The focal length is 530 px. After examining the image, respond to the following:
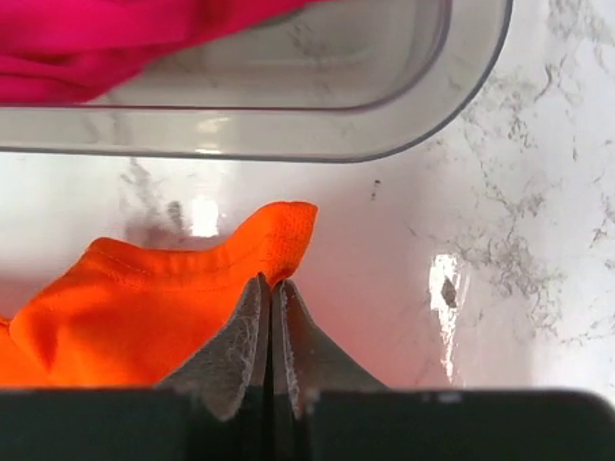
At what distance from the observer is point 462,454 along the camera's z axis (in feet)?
0.105

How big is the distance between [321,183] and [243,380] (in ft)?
0.527

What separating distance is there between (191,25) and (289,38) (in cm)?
4.5

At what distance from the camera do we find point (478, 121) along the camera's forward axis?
0.722ft

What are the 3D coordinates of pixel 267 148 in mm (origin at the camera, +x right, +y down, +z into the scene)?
(-11, -23, 147)

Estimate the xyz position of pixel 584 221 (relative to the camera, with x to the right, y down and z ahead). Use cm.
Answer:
(11.1, -0.4, 21.8)

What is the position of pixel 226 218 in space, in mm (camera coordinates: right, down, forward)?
(-37, -5, 243)

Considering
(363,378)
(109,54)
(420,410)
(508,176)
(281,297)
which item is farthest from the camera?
(508,176)

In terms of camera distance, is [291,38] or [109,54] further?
[291,38]

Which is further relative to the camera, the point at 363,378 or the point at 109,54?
the point at 109,54

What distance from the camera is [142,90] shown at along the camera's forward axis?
24.1 cm

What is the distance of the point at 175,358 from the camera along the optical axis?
0.207m

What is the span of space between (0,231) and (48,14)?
0.128m

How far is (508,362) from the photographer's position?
0.230 meters

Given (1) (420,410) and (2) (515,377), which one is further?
(2) (515,377)

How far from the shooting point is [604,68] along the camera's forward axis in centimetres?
21.0

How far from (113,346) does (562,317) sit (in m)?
0.184

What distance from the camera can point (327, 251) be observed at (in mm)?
237

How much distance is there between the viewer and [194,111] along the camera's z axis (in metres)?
0.152

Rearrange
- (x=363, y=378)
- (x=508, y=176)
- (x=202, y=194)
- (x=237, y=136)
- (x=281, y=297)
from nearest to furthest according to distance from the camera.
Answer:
(x=363, y=378) → (x=281, y=297) → (x=237, y=136) → (x=508, y=176) → (x=202, y=194)

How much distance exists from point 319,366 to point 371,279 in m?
0.151

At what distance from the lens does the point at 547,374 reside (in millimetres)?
227
